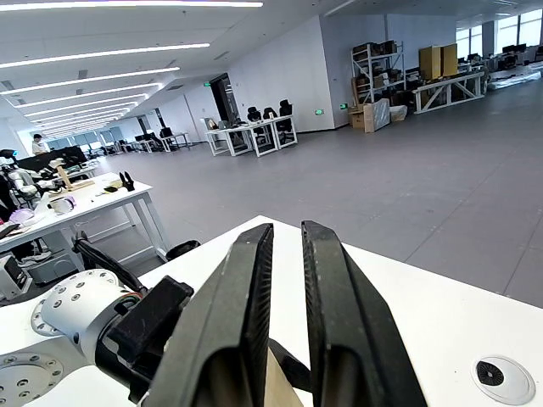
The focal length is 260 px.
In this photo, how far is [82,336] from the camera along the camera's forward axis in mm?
177

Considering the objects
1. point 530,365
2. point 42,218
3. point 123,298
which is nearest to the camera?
point 123,298

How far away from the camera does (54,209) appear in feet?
5.035

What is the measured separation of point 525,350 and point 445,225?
1790mm

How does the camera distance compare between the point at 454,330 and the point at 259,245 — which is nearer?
the point at 259,245

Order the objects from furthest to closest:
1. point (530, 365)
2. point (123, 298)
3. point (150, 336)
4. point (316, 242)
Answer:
point (530, 365) > point (123, 298) > point (150, 336) > point (316, 242)

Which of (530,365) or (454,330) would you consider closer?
(530,365)

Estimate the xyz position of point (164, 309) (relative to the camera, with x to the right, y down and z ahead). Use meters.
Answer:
(-0.064, 0.051, 0.140)

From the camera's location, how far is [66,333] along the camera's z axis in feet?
0.595

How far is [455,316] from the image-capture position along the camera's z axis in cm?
36.2

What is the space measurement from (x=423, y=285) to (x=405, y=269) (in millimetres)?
47

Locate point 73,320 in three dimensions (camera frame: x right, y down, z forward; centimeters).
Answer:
(-14.9, 7.4, 18.3)

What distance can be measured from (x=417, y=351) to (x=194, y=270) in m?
0.497

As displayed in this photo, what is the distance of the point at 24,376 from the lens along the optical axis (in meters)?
0.177

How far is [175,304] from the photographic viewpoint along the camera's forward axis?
5.69 inches

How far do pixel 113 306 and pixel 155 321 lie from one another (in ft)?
0.280

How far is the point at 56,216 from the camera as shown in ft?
4.858

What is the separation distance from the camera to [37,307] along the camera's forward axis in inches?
8.12

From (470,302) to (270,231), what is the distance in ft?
1.367

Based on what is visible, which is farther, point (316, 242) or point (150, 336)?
point (150, 336)

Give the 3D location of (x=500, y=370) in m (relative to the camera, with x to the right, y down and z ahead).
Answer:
(0.245, 0.175, 0.286)

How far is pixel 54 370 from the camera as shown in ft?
0.626

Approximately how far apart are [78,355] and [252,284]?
0.211 meters
